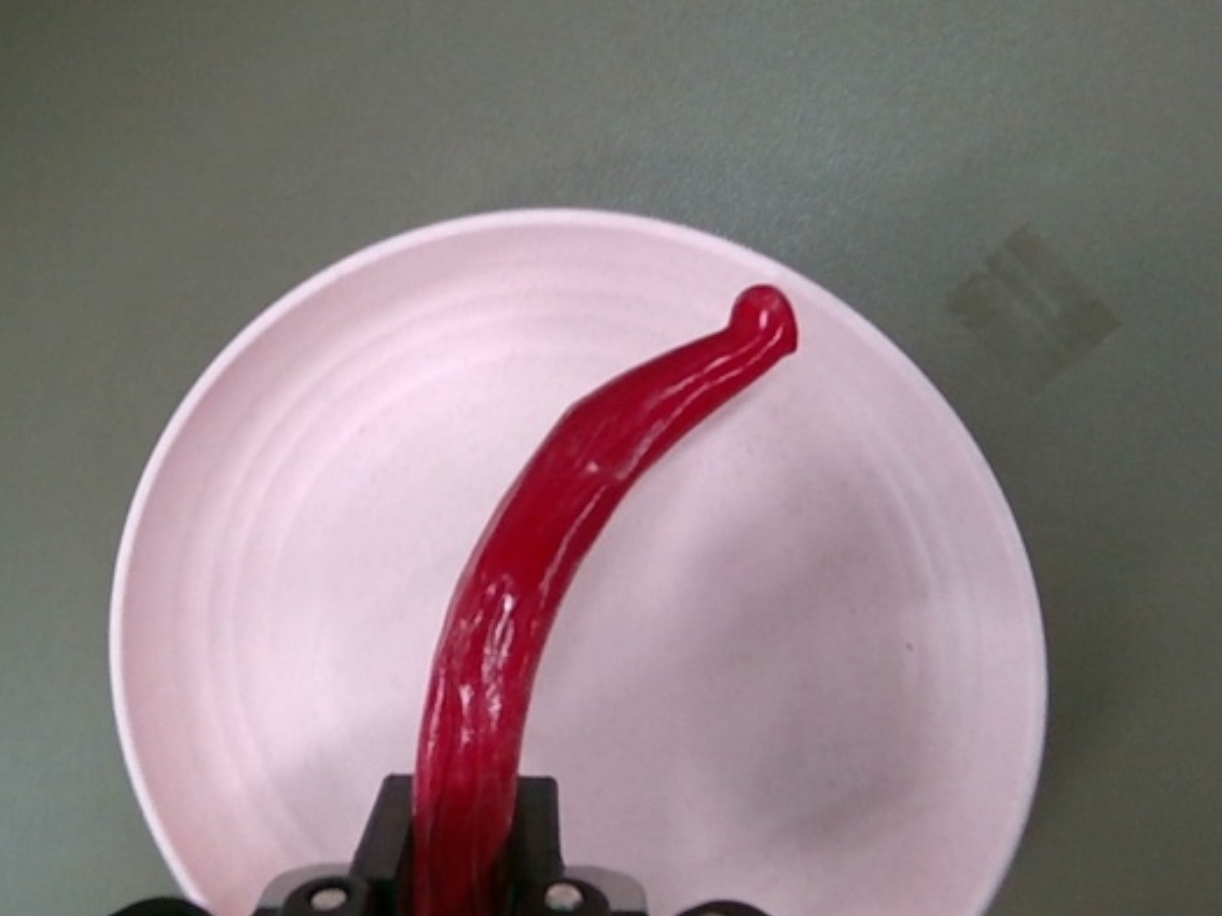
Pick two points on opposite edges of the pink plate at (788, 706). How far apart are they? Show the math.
Real size ≈ 19.2 cm
Opposite edges: (124, 535), (1039, 636)
Size in the image = √((1039 - 124)² + (636 - 535)²) = 921 px
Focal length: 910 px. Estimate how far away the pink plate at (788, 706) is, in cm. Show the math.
Depth = focal length × real size / size in the image = 910 × 19.2 / 921 = 19.0 cm
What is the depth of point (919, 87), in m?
0.185
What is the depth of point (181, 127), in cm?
21.2
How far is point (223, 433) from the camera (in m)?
0.202
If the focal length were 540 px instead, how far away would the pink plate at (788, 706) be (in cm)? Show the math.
Depth = focal length × real size / size in the image = 540 × 19.2 / 921 = 11.3 cm
